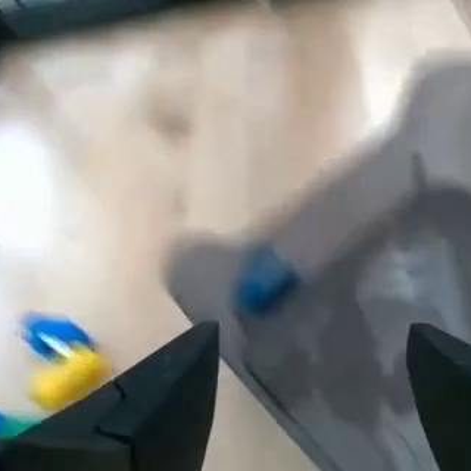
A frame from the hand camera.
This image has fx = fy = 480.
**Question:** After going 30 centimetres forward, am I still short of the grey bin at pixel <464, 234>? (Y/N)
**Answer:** N

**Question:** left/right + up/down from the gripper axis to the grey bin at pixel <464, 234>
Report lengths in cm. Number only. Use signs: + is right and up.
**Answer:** 10.0, -2.6

